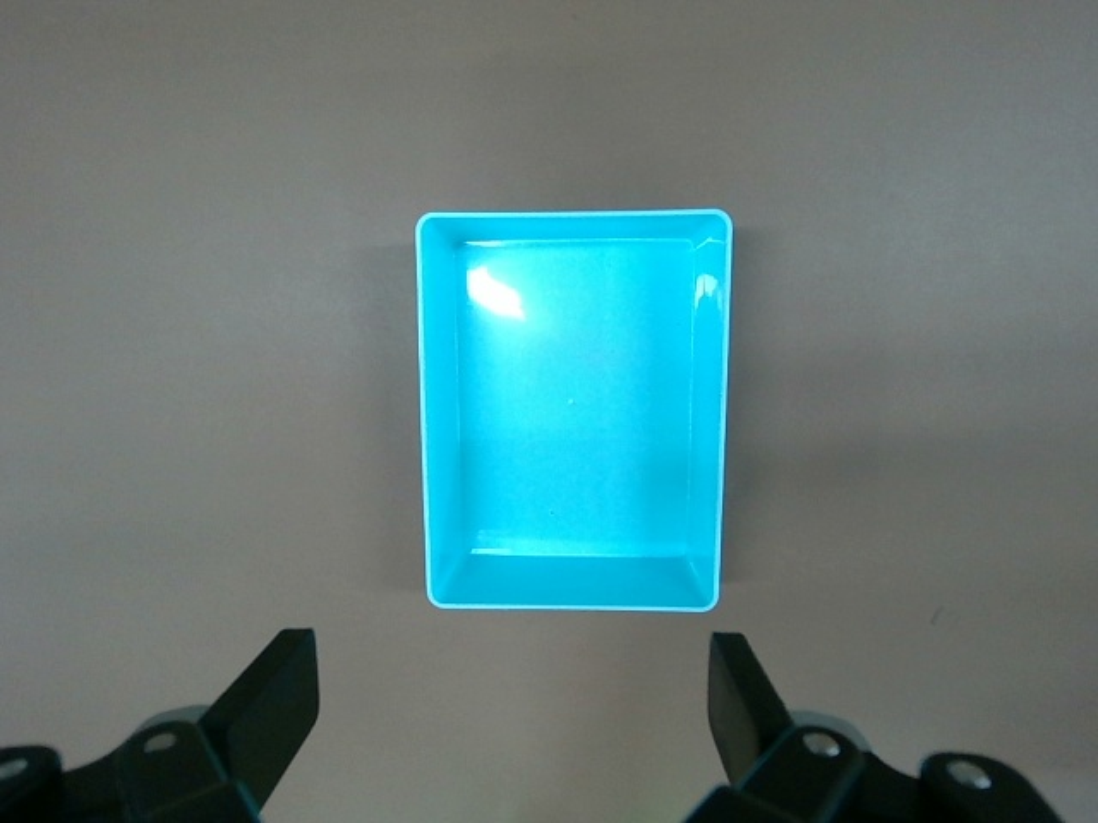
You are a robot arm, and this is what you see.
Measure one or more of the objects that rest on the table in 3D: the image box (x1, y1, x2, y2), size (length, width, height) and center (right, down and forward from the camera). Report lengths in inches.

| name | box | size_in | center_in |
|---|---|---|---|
| blue plastic tray | [417, 211, 733, 610] | [12.8, 9.7, 3.4] | [0.8, 0.0, 23.0] |

